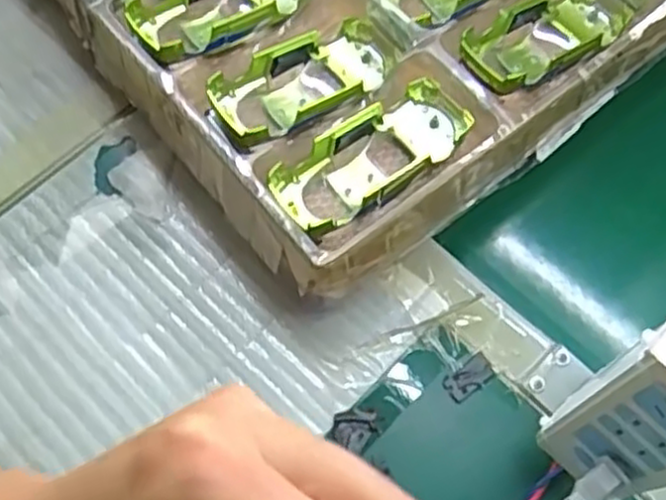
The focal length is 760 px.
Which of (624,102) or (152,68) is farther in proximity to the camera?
(624,102)

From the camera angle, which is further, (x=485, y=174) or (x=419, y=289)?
(x=419, y=289)

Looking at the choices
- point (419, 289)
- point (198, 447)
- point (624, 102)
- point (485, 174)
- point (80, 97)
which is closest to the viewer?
point (198, 447)

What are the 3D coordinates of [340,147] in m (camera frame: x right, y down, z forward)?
(0.005, -0.066, 0.488)

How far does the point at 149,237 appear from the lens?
545mm

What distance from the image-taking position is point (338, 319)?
0.522 m

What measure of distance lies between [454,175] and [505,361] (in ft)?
0.447

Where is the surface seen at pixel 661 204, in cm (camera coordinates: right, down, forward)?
(29.4, -4.0, 67.0)

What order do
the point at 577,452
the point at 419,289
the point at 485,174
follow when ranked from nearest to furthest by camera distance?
the point at 577,452
the point at 485,174
the point at 419,289

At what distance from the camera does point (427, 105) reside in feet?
1.630

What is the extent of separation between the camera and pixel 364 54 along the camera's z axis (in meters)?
0.524

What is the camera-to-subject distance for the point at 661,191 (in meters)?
0.669

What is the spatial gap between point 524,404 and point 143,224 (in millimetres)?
291

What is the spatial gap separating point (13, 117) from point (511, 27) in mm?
374

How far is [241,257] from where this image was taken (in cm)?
53.3

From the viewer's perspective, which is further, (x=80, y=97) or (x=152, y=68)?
(x=80, y=97)

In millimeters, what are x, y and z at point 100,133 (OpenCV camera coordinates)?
(-176, -88, 576)

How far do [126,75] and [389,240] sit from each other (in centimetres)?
21.4

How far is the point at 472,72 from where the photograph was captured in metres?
0.493

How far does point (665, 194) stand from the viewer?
0.668m

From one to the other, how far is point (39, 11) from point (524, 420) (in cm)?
49.5

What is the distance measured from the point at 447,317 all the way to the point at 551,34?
0.711ft

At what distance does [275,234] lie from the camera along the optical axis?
0.443 m
